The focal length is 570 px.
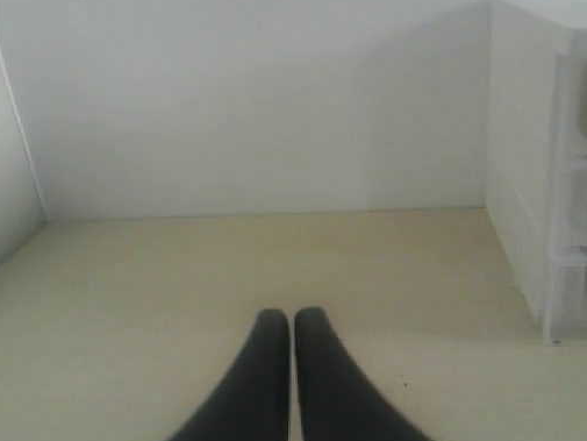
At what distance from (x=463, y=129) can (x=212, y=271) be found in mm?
325

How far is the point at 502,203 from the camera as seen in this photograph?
0.587m

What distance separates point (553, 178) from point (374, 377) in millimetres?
196

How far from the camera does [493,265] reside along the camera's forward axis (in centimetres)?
56.7

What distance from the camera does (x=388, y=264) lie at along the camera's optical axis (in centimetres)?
58.8

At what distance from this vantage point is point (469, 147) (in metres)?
0.663

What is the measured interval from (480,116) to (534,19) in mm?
209

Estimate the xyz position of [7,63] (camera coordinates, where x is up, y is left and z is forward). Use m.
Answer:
(0.190, 0.345, 0.688)

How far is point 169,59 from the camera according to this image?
0.661m

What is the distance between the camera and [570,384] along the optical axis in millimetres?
411

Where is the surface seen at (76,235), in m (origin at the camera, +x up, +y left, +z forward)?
(-0.019, 0.274, 0.725)

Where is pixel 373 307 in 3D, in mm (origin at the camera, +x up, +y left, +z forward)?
(-79, -72, 520)

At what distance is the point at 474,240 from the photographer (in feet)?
2.029

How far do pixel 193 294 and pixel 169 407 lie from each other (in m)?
0.158

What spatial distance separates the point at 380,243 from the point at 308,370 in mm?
549

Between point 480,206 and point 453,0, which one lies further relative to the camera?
point 480,206

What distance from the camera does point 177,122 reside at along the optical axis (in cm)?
69.4

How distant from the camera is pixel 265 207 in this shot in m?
0.731

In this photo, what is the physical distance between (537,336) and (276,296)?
9.08 inches

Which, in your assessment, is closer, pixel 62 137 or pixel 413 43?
pixel 413 43
